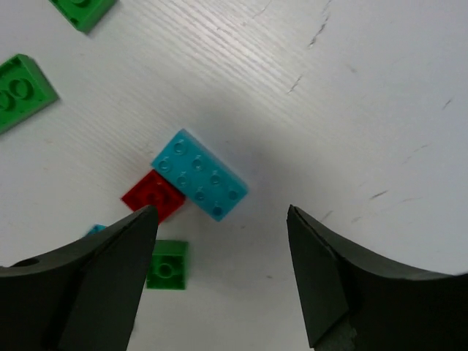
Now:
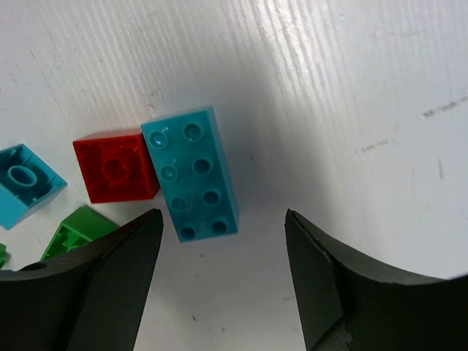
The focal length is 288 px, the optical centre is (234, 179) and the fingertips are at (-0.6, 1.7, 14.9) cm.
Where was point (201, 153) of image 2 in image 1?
[191, 156]
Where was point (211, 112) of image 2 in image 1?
[184, 131]
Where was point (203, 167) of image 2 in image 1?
[197, 163]
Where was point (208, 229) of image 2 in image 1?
[228, 201]
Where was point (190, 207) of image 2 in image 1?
[207, 193]
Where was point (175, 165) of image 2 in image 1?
[184, 174]
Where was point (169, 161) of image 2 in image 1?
[178, 174]
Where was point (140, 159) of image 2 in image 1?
[164, 187]
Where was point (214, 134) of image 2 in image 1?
[192, 141]
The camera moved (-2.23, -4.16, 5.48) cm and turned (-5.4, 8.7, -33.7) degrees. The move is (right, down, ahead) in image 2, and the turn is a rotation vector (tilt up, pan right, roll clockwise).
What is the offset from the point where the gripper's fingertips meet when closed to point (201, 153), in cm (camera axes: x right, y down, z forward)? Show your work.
Match in image 1: (191, 156)
Lens distortion: small
Without the rotation = (191, 156) rotated by (5.4, -8.7, 33.7) degrees = (176, 95)
Shift in y = 95 - 153 = -58 px
Pixels from centre = 95 - 179 = -84 px
Depth = (focal length * move down - pixels from centre * move ahead) / shift = (288 * (-4.16) - (-84) * 5.48) / (-58) = (-1198.08 - (-460.32)) / (-58) = -737.76 / (-58) = 12.7 cm
Right of the camera = (x - centre x) * depth / focal length = (201 - 234) * 12.7 / 288 = -1.5 cm
Down from the camera = (y - centre y) * depth / focal length = (153 - 179) * 12.7 / 288 = -1.1 cm
Offset = (right, down, depth) - fingertips = (-1.5, -1.1, 12.7) - (-0.6, 1.7, 14.9) = (-0.9, -2.8, -2.2) cm
Between the fingers? no
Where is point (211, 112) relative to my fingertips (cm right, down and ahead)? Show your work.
Match in image 1: (184, 131)
Lens distortion: small
Without the rotation = (184, 131) rotated by (5.4, -8.7, 33.7) degrees = (184, 68)
Shift in y = 68 - 112 = -44 px
Pixels from centre = 68 - 179 = -111 px
Depth = (focal length * move down - pixels from centre * move ahead) / shift = (288 * (-4.16) - (-111) * 5.48) / (-44) = (-1198.08 - (-608.28)) / (-44) = -589.8 / (-44) = 13.4 cm
Right of the camera = (x - centre x) * depth / focal length = (211 - 234) * 13.4 / 288 = -1.1 cm
Down from the camera = (y - centre y) * depth / focal length = (112 - 179) * 13.4 / 288 = -3.1 cm
Offset = (right, down, depth) - fingertips = (-1.1, -3.1, 13.4) - (-0.6, 1.7, 14.9) = (-0.5, -4.8, -1.5) cm
Between the fingers? no
